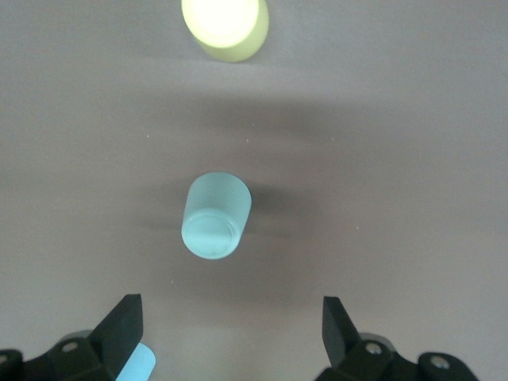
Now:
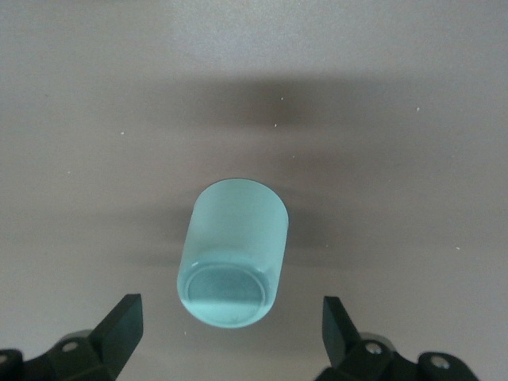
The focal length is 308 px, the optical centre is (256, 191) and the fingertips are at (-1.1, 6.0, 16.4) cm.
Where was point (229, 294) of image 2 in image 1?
[212, 234]
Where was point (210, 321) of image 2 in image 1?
[198, 253]
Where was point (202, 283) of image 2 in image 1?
[197, 227]
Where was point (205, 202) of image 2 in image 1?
[200, 184]
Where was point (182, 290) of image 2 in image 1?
[183, 232]
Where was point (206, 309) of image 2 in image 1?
[197, 244]
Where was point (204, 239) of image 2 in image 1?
[199, 204]
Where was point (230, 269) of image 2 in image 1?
[215, 221]
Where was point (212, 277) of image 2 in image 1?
[203, 224]
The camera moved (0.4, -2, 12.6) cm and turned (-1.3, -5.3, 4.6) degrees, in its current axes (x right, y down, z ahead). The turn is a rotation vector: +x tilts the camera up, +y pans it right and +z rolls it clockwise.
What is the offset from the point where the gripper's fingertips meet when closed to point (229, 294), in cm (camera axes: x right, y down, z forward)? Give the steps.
In image 1: (212, 234)
Lens distortion: small
Without the rotation = (212, 234) rotated by (1.3, 5.3, -4.6) degrees = (244, 229)
Shift in y = 229 - 294 = -65 px
Pixels from centre = 229 - 191 = 38 px
Depth = (focal length · move down - pixels from centre · move ahead) / shift = (308 · (-2) - 38 · 12.6) / (-65) = (-616 - 478.8) / (-65) = -1094.8 / (-65) = 16.8 cm
Right of the camera = (x - centre x) · depth / focal length = (229 - 256) · 16.8 / 308 = -1.5 cm
Down from the camera = (y - centre y) · depth / focal length = (294 - 191) · 16.8 / 308 = 5.6 cm
Offset = (right, down, depth) - fingertips = (-1.5, 5.6, 16.8) - (-1.1, 6.0, 16.4) = (-0.4, -0.4, 0.4) cm
Between the fingers? maybe
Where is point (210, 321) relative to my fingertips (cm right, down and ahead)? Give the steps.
In image 1: (198, 253)
Lens distortion: small
Without the rotation = (198, 253) rotated by (1.3, 5.3, -4.6) degrees = (232, 248)
Shift in y = 248 - 321 = -73 px
Pixels from centre = 248 - 191 = 57 px
Depth = (focal length · move down - pixels from centre · move ahead) / shift = (308 · (-2) - 57 · 12.6) / (-73) = (-616 - 718.2) / (-73) = -1334.2 / (-73) = 18.3 cm
Right of the camera = (x - centre x) · depth / focal length = (210 - 256) · 18.3 / 308 = -2.7 cm
Down from the camera = (y - centre y) · depth / focal length = (321 - 191) · 18.3 / 308 = 7.7 cm
Offset = (right, down, depth) - fingertips = (-2.7, 7.7, 18.3) - (-1.1, 6.0, 16.4) = (-1.6, 1.7, 1.9) cm
Between the fingers? no
